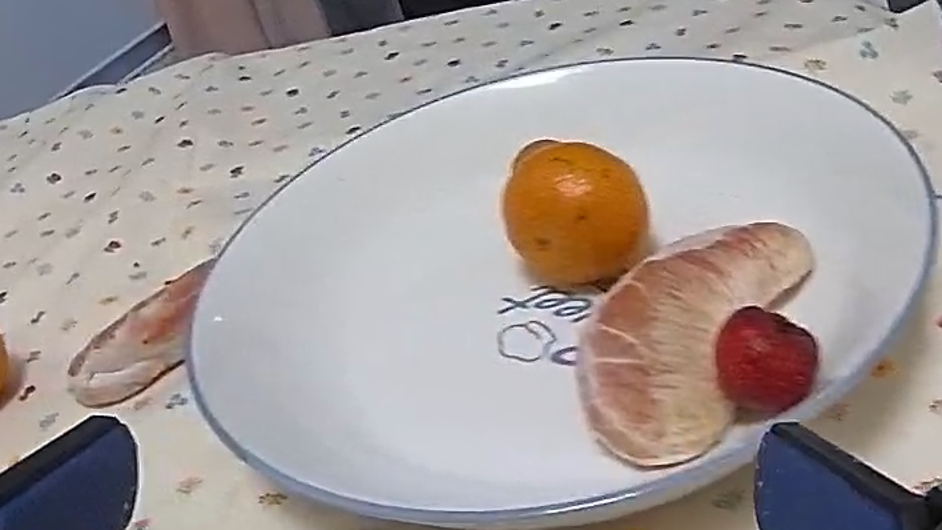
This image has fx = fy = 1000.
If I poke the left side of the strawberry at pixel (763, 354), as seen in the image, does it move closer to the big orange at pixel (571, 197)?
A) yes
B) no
B

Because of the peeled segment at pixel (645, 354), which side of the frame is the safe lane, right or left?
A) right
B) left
B

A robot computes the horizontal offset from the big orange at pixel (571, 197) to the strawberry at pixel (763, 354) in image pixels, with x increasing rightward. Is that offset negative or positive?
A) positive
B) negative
A

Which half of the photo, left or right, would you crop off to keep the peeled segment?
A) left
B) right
A

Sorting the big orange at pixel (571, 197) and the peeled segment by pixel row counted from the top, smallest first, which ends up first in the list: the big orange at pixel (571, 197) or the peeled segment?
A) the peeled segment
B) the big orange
B

